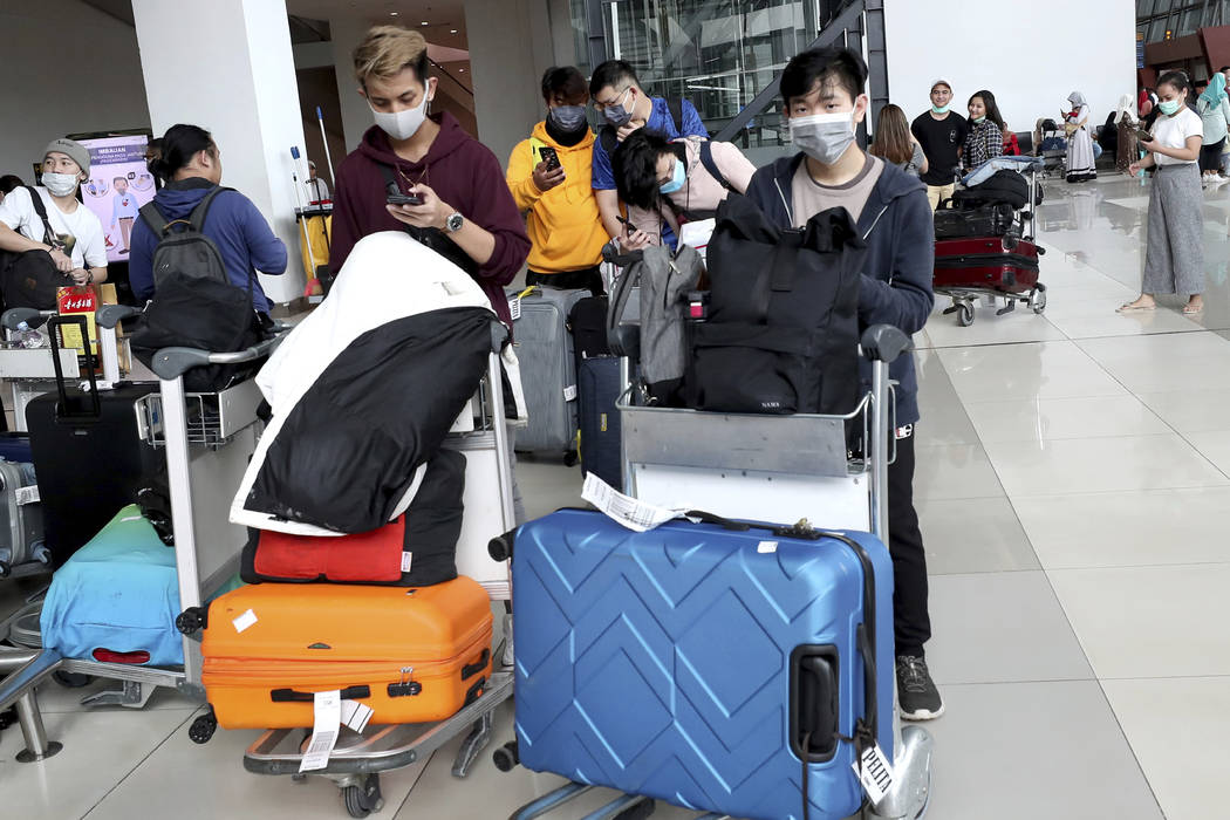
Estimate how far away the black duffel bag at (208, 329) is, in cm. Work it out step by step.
Opposite edges: (130, 337), (266, 337)
True size ≈ 31.5 cm
Apparent size = 266 − 130 = 136 px
Focal length ≈ 1120 px
Distance = focal length × true size ÷ apparent size = 1120 × 31.5 ÷ 136 = 259.4 cm
